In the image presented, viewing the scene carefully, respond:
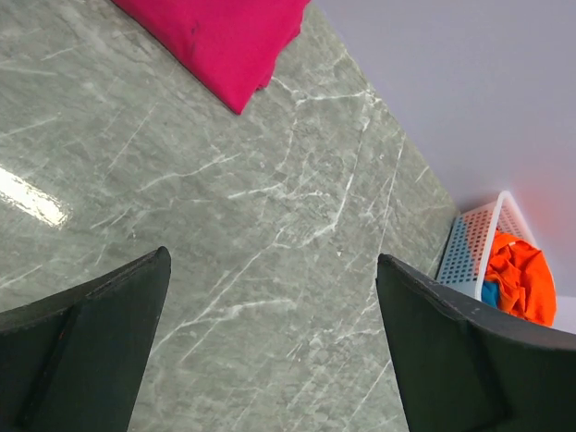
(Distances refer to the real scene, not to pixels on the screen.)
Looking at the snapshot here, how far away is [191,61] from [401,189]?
0.421m

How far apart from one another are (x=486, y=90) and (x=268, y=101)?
0.337 meters

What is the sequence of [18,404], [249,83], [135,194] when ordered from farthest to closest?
[249,83], [135,194], [18,404]

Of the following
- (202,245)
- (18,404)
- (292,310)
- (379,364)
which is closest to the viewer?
(18,404)

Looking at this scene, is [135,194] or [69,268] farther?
[135,194]

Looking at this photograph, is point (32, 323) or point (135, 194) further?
point (135, 194)

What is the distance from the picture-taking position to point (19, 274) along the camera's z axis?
292 mm

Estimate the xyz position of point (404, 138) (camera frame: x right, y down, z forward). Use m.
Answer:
(0.216, -0.144, 0.670)

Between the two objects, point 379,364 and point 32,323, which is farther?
point 379,364

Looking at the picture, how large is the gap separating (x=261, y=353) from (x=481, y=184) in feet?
1.770

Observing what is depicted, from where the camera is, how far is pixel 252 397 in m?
0.421

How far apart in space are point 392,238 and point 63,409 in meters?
0.588

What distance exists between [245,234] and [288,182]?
97 millimetres

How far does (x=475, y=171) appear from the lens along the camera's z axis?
68.3cm

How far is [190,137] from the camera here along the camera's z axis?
40.0 cm

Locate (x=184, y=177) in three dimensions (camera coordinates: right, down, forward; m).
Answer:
(-0.112, -0.042, 0.391)

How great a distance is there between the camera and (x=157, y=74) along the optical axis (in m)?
0.381

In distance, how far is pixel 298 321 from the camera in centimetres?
47.4

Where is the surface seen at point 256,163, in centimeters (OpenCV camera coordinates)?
(-3.9, -6.6, 45.3)

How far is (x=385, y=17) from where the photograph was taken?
1.712 feet

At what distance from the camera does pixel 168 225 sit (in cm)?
37.5

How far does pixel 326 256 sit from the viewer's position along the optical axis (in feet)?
1.695

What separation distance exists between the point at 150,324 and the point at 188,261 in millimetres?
262
